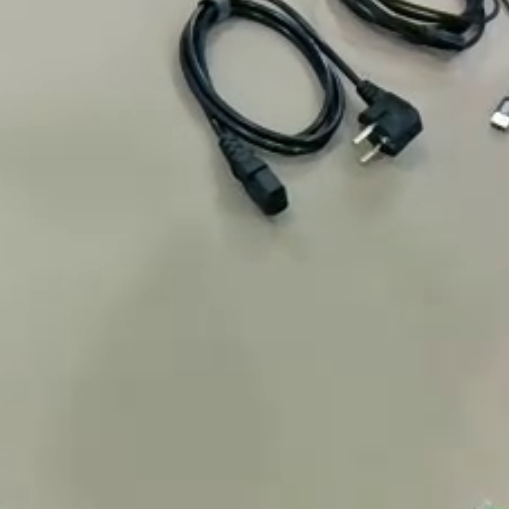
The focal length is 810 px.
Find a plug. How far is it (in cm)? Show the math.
Pixel: (391, 119)
Endpoints: (360, 122), (421, 124)
Span in pixels = √((421 − 360)² + (124 − 122)²) = 61 px
True span ≈ 3.9 cm
Distance = focal length × true span / span in pixels = 810 × 3.9 / 61 = 51.8 cm
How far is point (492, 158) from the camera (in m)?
0.53
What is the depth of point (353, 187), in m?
0.51
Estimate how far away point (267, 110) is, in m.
0.53
